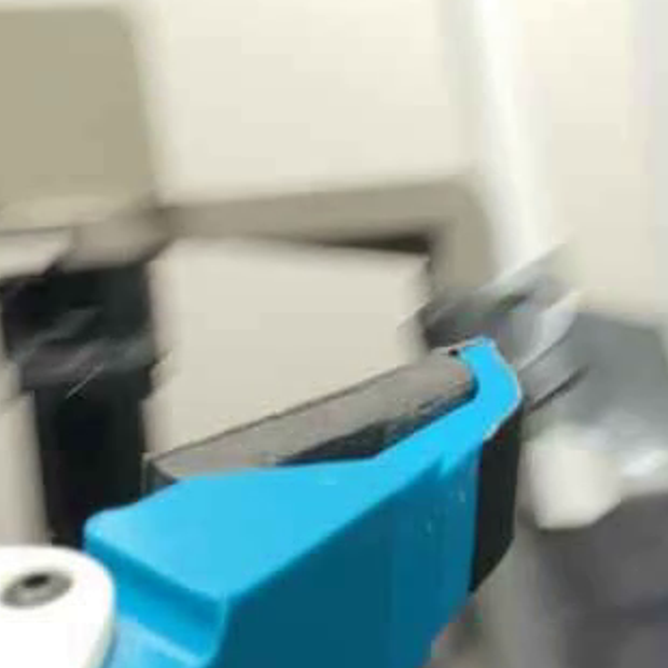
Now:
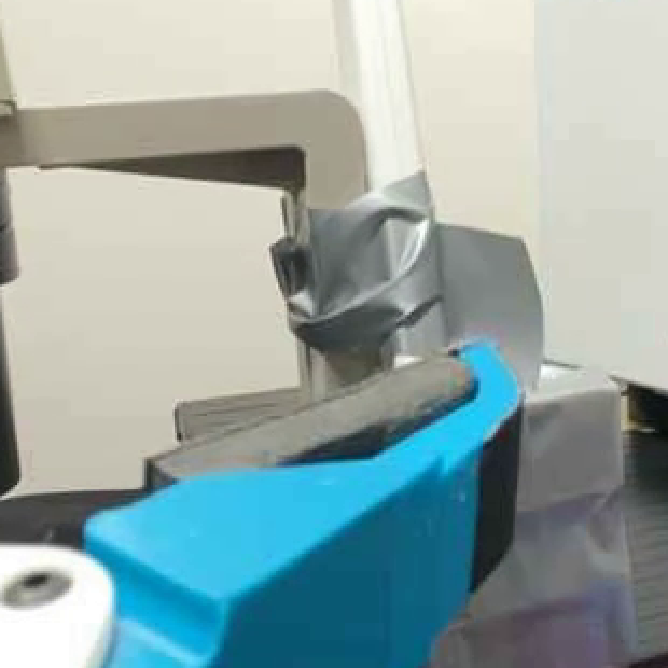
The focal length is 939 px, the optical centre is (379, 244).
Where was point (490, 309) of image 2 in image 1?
[629, 399]
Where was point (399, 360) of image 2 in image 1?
[535, 443]
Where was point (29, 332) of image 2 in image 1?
hidden
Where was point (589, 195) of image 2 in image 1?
out of view
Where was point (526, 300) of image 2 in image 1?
[667, 385]
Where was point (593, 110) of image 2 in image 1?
out of view
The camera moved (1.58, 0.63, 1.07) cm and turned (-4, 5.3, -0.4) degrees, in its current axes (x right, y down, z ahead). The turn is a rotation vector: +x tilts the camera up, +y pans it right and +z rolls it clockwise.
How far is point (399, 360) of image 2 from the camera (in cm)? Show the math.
Match in image 1: (535, 443)
Lens distortion: small
Corrected for the turn = (535, 443) rotated by (4, -5.3, 0.4) degrees = (444, 374)
Parallax in x = 444 - 399 = 45 px
Pixels from centre = 444 - 379 = 65 px
Depth = (focal length * move right - pixels from centre * move ahead) / parallax = (939 * 1.58 - 65 * 1.07) / 45 = (1483.62 - 69.55) / 45 = 1414.07 / 45 = 31.4 cm
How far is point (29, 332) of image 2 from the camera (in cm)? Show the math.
Match in image 1: hidden, so can't triangulate
Depth by eye ~ 107.2 cm
